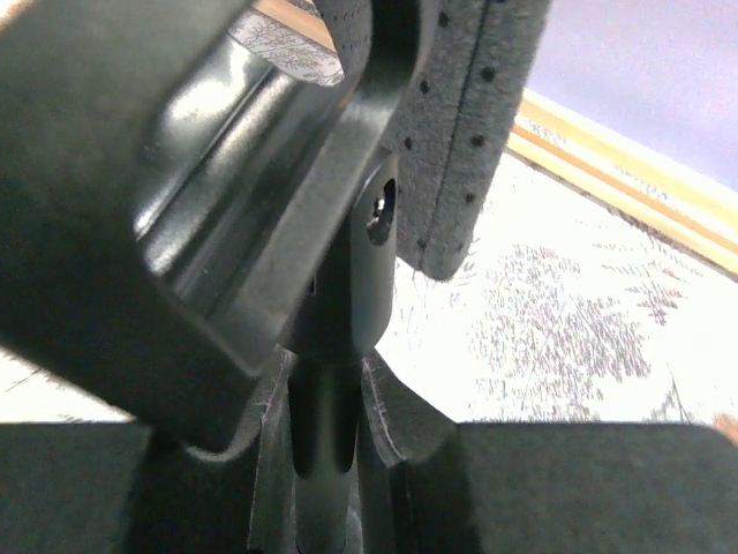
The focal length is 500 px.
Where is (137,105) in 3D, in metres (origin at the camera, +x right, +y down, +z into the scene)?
(-0.022, -0.017, 0.046)

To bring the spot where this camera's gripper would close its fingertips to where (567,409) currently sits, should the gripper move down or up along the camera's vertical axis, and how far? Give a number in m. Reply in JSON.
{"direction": "down", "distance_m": 0.049}

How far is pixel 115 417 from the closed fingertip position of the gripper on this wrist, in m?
0.14

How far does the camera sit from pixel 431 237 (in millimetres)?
189

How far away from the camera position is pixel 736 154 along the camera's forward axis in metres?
0.44

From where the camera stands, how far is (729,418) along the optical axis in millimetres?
279

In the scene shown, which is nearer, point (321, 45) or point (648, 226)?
point (648, 226)

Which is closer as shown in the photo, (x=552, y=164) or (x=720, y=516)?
(x=720, y=516)

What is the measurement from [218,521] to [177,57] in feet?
0.16

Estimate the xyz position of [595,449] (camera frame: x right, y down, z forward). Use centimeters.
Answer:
(1.5, 1.2, 3.4)

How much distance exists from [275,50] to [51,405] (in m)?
0.31

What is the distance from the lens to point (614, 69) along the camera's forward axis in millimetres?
441

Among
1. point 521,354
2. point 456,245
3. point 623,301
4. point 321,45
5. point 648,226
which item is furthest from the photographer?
point 321,45

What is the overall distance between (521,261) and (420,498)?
285 mm

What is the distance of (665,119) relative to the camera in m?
0.45

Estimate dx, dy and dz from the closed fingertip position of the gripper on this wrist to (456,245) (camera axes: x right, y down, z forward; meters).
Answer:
(0.045, -0.032, 0.042)

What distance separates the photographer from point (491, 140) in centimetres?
16.5

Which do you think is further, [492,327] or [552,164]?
[552,164]

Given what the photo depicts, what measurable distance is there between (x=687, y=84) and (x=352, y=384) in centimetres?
44.6

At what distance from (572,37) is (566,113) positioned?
0.15 m

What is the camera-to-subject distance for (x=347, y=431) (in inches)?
4.58

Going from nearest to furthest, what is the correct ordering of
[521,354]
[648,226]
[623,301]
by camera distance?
[521,354], [623,301], [648,226]

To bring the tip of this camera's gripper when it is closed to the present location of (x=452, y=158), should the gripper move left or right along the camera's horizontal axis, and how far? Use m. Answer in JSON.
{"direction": "right", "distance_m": 0.040}

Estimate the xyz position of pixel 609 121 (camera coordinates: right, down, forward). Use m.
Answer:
(0.223, -0.144, 0.475)

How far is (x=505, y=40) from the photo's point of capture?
14.4cm

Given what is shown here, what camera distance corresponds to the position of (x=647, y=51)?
16.43 inches
